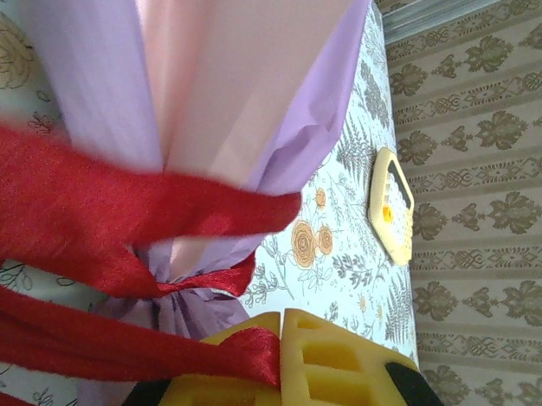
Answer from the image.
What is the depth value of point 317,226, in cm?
30.1
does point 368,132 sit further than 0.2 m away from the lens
Yes
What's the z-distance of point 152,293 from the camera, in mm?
105
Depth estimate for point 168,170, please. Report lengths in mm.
106
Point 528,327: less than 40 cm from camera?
No
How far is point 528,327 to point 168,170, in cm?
62.5
